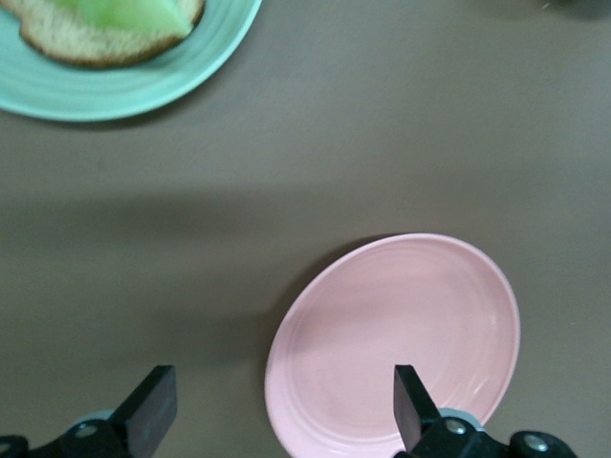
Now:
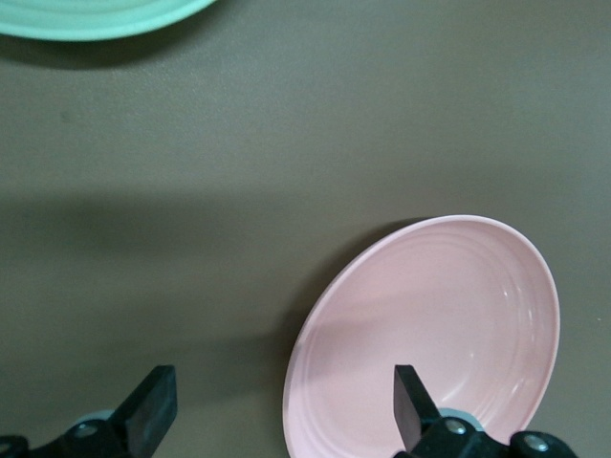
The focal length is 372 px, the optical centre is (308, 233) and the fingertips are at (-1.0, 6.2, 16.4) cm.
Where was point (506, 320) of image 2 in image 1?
[472, 325]
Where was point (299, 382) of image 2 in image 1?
[282, 357]
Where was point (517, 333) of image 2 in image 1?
[483, 335]
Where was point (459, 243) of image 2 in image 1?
[427, 257]
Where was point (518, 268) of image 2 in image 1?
[480, 280]
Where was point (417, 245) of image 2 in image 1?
[387, 256]
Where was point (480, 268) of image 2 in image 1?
[447, 278]
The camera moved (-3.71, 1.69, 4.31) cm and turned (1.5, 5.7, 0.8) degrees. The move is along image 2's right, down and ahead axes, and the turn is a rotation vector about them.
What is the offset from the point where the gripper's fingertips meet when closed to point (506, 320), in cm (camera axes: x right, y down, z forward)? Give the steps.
Match in image 1: (472, 325)
Lens distortion: small
Without the rotation = (472, 325) rotated by (-1.5, -5.7, -0.8) degrees = (432, 330)
Shift in x = 432 - 506 = -74 px
Pixels from centre = 432 - 308 = 124 px
Depth = (focal length * move right - pixels from centre * move ahead) / shift = (372 * (-3.71) - 124 * 4.31) / (-74) = (-1380.12 - 534.44) / (-74) = -1914.56 / (-74) = 25.9 cm
Right of the camera = (x - centre x) * depth / focal length = (506 - 308) * 25.9 / 372 = 13.8 cm
Down from the camera = (y - centre y) * depth / focal length = (320 - 233) * 25.9 / 372 = 6.1 cm
Offset = (right, down, depth) - fingertips = (13.8, 6.1, 25.9) - (-1.0, 6.2, 16.4) = (14.8, -0.1, 9.5) cm
Is that point where the fingertips would close? no
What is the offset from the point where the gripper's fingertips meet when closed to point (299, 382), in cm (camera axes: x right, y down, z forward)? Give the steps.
Match in image 1: (282, 357)
Lens distortion: small
Without the rotation = (282, 357) rotated by (-1.5, -5.7, -0.8) degrees = (246, 370)
Shift in x = 246 - 299 = -53 px
Pixels from centre = 246 - 308 = -62 px
Depth = (focal length * move right - pixels from centre * move ahead) / shift = (372 * (-3.71) - (-62) * 4.31) / (-53) = (-1380.12 - (-267.22)) / (-53) = -1112.9 / (-53) = 21.0 cm
Right of the camera = (x - centre x) * depth / focal length = (299 - 308) * 21.0 / 372 = -0.5 cm
Down from the camera = (y - centre y) * depth / focal length = (382 - 233) * 21.0 / 372 = 8.4 cm
Offset = (right, down, depth) - fingertips = (-0.5, 8.4, 21.0) - (-1.0, 6.2, 16.4) = (0.5, 2.2, 4.6) cm
Is that point where the fingertips would close? no
